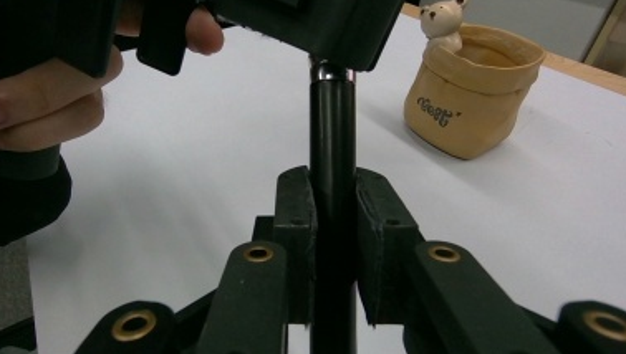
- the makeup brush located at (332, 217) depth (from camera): 84 millimetres
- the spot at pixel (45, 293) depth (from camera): 194 millimetres
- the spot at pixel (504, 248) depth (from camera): 222 millimetres
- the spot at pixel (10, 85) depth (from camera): 120 millimetres
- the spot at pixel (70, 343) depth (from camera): 176 millimetres
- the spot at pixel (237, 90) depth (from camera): 364 millimetres
